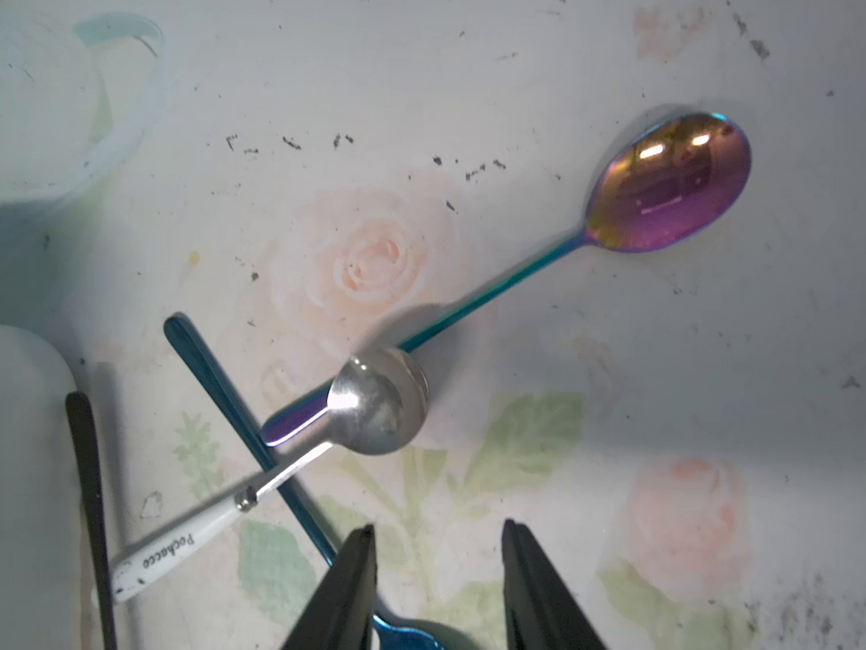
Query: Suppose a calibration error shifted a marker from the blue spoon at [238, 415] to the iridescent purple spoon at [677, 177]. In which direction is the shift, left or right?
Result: right
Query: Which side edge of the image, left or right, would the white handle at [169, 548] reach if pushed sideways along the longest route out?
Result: right
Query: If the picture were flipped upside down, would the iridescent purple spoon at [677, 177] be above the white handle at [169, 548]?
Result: no
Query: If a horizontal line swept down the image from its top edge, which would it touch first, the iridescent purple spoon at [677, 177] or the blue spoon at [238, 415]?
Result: the iridescent purple spoon
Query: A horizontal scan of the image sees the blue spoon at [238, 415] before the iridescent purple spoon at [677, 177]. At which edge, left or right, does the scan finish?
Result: right
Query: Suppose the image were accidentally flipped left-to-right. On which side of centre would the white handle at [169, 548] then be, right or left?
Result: right
